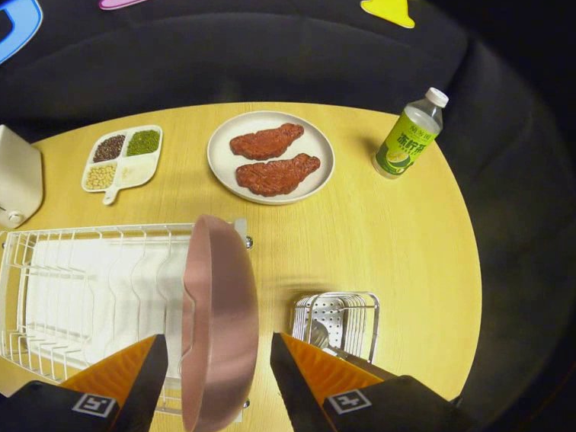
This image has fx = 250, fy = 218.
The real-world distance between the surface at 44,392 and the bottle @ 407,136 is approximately 17.2 in.
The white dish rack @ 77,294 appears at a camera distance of 10.0 in.
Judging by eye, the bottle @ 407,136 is 12.4 in from the camera.
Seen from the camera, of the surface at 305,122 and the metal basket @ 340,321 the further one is the surface at 305,122.
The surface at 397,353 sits 11.2 in from the camera.
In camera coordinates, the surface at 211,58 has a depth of 15.7 in.
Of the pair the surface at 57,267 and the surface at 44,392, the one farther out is the surface at 57,267.
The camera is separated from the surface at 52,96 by 12.1 in.
